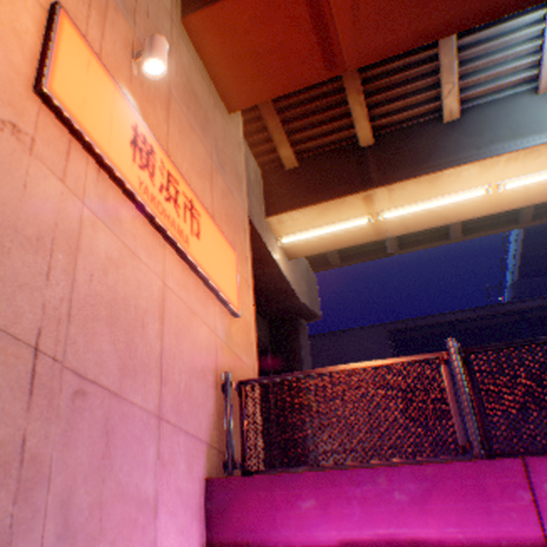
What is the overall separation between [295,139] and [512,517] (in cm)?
997

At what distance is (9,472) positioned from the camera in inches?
115

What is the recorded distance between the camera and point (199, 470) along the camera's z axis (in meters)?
5.55

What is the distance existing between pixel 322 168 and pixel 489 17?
4785mm

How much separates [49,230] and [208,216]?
3.62m

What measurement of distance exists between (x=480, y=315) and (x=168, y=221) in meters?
23.8

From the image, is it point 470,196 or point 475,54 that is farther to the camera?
point 470,196

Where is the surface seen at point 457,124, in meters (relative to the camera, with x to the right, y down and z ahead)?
(3.78, -3.16, 12.65)

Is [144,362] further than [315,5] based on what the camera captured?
No

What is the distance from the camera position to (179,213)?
20.8 ft

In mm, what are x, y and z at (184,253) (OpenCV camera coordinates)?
(-1078, -227, 6230)

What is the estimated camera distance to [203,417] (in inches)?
234

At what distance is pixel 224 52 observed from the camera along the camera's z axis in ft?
29.5

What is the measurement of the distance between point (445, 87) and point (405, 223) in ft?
10.4

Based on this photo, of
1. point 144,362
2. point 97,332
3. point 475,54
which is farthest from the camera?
point 475,54

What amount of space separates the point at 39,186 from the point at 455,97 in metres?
10.3

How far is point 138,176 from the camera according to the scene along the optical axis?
5.41 meters

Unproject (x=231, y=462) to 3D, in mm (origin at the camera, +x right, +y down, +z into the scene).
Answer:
(-509, 2162, 6025)

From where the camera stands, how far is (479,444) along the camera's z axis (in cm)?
550

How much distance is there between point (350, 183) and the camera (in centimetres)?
1275

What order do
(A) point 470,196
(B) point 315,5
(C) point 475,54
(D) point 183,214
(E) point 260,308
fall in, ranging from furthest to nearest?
(E) point 260,308
(A) point 470,196
(C) point 475,54
(B) point 315,5
(D) point 183,214

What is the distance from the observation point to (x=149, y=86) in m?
6.54
